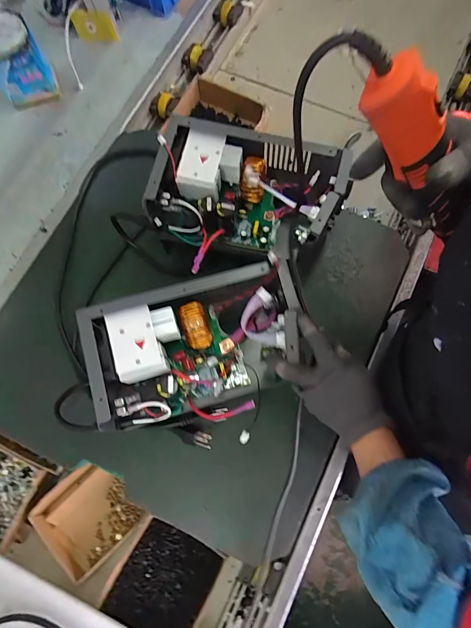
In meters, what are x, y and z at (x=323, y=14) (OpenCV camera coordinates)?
(0.217, -0.714, 0.904)

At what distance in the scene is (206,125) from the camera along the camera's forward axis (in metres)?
0.519

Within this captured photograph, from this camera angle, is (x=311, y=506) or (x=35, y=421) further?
(x=35, y=421)

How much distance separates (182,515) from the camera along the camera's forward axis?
485mm

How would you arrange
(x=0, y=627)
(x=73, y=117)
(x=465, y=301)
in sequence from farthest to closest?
1. (x=73, y=117)
2. (x=0, y=627)
3. (x=465, y=301)

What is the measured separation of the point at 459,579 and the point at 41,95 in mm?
928

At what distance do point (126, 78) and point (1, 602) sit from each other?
93.5 cm

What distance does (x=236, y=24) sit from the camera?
0.823 meters

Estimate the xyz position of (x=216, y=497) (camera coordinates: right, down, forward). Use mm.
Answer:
(-26, 265, 493)

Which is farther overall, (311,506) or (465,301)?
(311,506)

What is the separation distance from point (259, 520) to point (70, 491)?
0.335 m

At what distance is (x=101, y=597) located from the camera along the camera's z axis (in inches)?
20.37

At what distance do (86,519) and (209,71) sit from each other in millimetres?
912

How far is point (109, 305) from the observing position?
42.8 cm

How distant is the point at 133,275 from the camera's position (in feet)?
2.038

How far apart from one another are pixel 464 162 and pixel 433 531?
0.961 ft

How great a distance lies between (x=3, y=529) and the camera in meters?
0.574

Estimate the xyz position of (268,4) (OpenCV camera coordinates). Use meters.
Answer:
(0.080, -0.698, 0.866)

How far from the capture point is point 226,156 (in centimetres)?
51.6

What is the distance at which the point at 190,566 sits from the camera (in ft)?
1.751

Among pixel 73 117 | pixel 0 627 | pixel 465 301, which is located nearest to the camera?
pixel 465 301

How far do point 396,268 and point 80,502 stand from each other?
67.5 cm

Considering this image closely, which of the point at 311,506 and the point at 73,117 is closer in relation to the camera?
the point at 311,506
